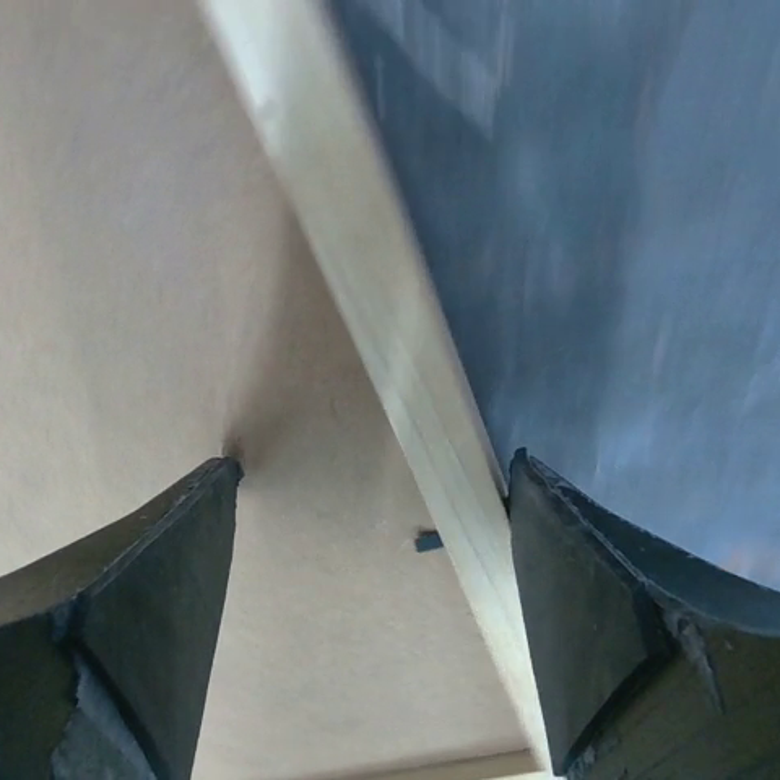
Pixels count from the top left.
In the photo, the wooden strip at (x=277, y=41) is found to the left of the gripper.
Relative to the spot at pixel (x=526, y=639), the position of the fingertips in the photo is higher.
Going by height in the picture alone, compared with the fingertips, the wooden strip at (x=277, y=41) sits higher.
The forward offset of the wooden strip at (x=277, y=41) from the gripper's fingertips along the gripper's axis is 41 mm.
